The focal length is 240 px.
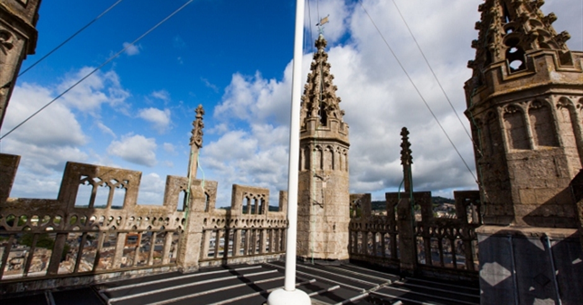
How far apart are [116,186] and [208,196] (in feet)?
12.7

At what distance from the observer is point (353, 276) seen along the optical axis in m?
10.2

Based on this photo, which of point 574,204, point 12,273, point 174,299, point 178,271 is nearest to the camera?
point 574,204

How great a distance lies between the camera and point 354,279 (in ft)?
31.5

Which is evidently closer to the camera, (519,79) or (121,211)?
(519,79)

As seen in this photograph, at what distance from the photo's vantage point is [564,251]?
5.52 metres

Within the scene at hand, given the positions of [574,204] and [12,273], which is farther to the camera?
[12,273]

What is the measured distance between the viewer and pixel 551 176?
6.26 metres

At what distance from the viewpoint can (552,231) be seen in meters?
5.75

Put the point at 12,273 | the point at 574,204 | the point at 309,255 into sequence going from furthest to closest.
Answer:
the point at 12,273, the point at 309,255, the point at 574,204

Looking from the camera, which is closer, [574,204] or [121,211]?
[574,204]

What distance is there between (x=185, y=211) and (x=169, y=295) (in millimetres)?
4353

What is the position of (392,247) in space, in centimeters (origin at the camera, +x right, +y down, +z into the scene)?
(544, 510, 1273)

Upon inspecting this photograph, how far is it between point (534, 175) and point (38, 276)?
48.8 ft

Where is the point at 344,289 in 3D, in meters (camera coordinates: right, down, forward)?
(1.84, 4.76, 8.21)

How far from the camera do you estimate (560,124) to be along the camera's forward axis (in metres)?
6.37

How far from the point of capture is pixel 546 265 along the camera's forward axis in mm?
5672

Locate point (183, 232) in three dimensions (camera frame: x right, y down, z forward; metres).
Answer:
(-4.75, 3.52, 10.42)

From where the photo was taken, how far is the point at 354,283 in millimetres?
8992

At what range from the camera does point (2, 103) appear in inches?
134

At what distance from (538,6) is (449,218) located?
871cm

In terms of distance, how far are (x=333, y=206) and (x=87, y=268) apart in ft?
134

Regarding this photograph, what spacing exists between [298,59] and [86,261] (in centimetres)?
5340
